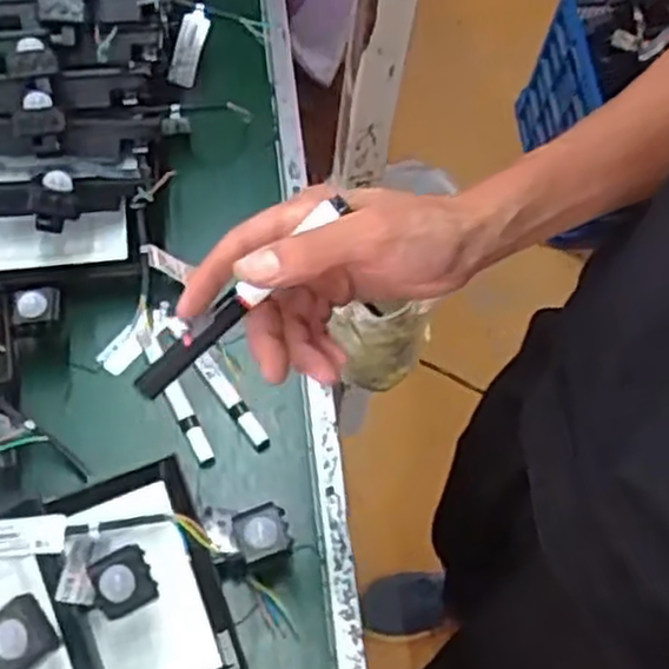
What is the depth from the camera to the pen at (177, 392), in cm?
75.9
